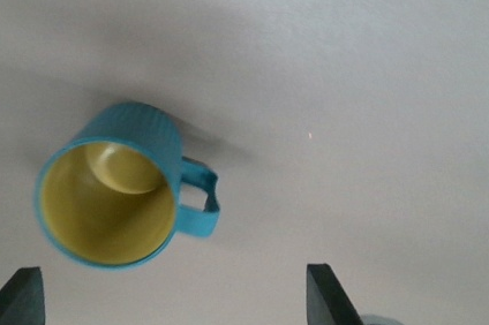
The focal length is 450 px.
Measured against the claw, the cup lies left.
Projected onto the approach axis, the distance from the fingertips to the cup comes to 14.6 cm.
